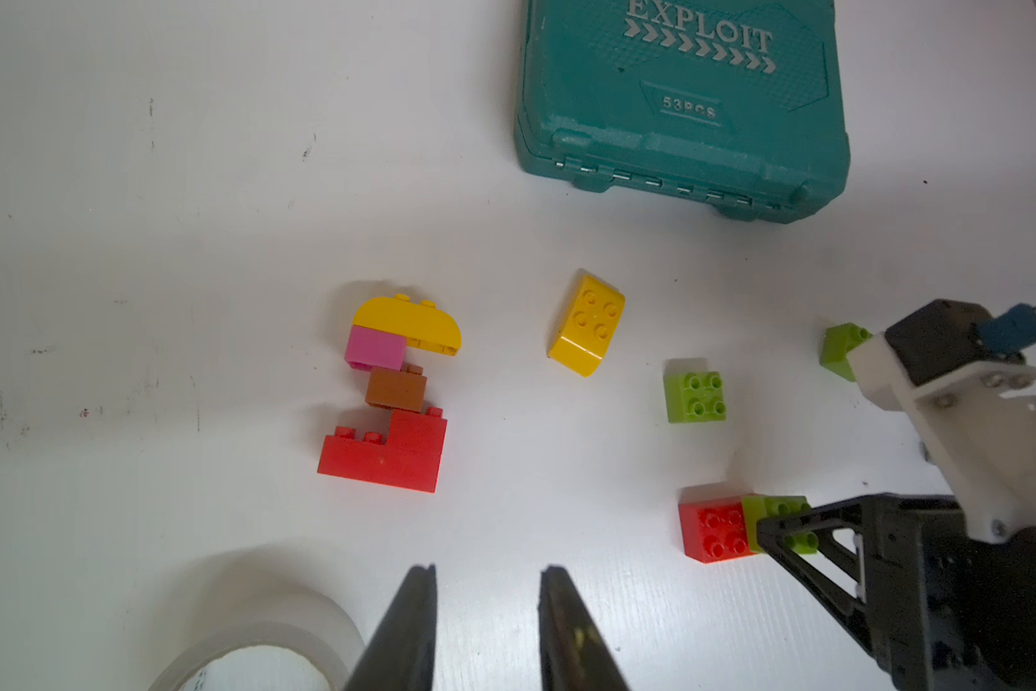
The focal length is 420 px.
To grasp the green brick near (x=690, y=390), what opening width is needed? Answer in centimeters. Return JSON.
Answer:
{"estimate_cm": 3.6}
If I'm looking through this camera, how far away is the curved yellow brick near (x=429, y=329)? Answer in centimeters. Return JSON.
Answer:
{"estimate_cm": 24.8}
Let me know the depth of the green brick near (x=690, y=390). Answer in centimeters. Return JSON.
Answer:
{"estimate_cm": 28.3}
